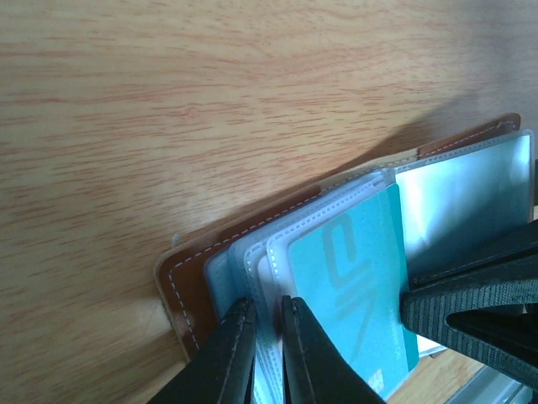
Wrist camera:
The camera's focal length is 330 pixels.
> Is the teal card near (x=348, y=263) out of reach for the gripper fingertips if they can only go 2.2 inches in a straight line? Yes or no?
No
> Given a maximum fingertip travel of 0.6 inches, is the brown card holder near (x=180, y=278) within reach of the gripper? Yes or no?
No
